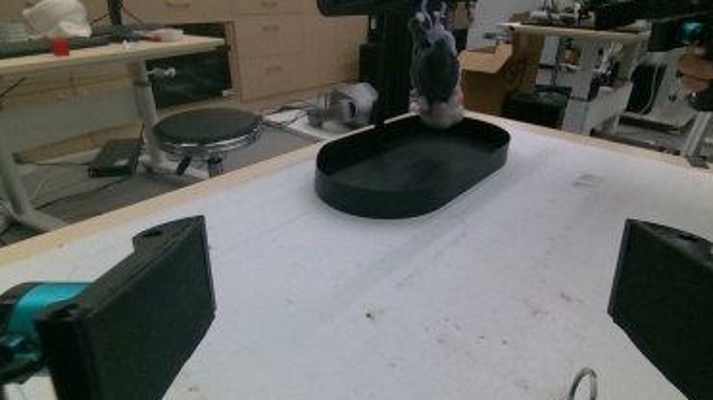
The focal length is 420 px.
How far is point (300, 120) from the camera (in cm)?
278.3
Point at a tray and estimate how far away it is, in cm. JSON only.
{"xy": [394, 170], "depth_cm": 50.0}
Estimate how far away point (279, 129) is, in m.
2.665
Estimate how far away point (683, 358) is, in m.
0.065
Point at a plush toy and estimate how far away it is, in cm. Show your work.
Location: (435, 64)
Edge pixels: (429, 20), (442, 127)
Span in the image = √((442 − 429)² + (127 − 20)²) = 108 px
Actual span ≈ 12.2 cm
Distance = focal length × actual span / span in the image = 420 × 12.2 / 108 = 47.4 cm
